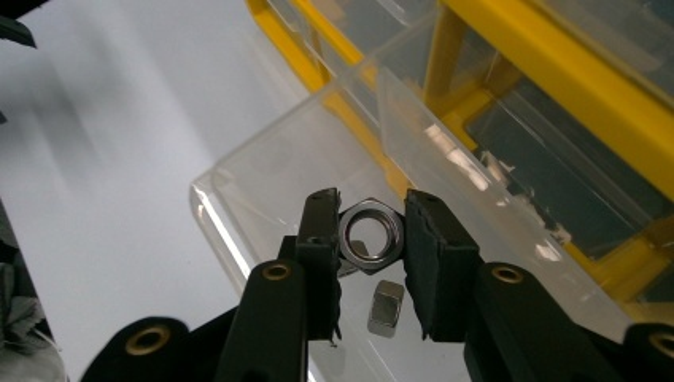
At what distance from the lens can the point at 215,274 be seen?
0.986ft

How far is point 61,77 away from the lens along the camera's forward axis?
405mm

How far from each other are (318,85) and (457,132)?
16.9 centimetres

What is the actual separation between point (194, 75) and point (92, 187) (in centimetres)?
15.6

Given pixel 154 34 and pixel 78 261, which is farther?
pixel 154 34

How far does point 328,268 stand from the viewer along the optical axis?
0.247 feet

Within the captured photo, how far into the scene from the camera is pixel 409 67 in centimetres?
13.5

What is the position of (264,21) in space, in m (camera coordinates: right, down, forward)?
(-0.074, -0.175, 0.357)

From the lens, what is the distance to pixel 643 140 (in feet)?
0.263

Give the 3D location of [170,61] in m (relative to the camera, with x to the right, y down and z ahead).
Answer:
(-0.188, -0.147, 0.390)

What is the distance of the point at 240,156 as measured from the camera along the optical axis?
11.0cm

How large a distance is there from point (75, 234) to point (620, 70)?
41.4 centimetres

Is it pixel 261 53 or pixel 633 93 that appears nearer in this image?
pixel 633 93

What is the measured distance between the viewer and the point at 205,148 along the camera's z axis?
344mm

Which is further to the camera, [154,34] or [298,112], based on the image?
[154,34]

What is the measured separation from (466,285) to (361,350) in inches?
8.64

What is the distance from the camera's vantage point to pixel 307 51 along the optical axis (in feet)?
1.079
